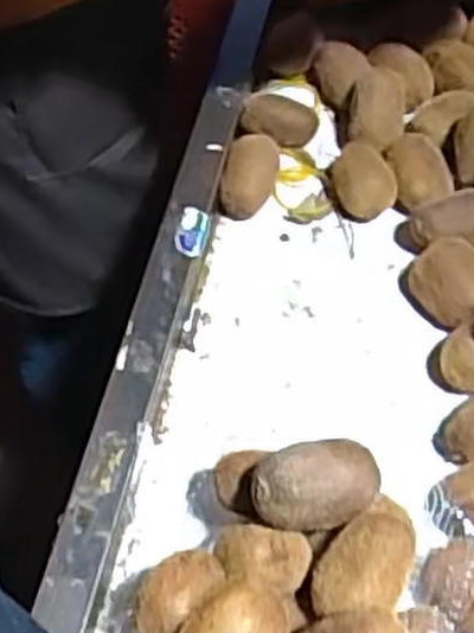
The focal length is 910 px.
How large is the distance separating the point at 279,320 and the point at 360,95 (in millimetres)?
186

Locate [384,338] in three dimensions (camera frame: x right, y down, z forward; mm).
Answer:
(96, 14, 593)

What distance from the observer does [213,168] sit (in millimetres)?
624

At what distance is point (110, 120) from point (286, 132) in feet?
0.432

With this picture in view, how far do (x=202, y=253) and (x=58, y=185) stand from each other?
0.153 meters

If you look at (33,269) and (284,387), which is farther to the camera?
(33,269)

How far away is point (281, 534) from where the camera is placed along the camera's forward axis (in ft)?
1.501

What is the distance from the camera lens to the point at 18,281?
0.790 meters

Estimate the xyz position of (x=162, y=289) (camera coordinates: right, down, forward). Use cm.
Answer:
(-4.7, -1.7, 57.4)

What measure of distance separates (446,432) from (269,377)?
0.369 feet

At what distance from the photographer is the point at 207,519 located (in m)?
0.522

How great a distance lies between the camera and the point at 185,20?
1098mm

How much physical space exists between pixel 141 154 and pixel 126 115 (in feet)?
0.198

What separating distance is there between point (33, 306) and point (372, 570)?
469 mm

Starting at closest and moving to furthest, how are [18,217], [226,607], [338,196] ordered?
[226,607] → [338,196] → [18,217]

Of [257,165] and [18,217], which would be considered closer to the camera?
[257,165]

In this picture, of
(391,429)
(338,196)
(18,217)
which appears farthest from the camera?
(18,217)

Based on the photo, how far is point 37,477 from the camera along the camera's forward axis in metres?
1.210

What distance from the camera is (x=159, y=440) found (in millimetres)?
554

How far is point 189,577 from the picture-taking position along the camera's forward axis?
446 mm

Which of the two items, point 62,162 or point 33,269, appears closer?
point 62,162

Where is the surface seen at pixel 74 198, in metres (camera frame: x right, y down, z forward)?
(-0.129, -0.093, 0.711)

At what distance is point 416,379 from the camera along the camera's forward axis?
577mm
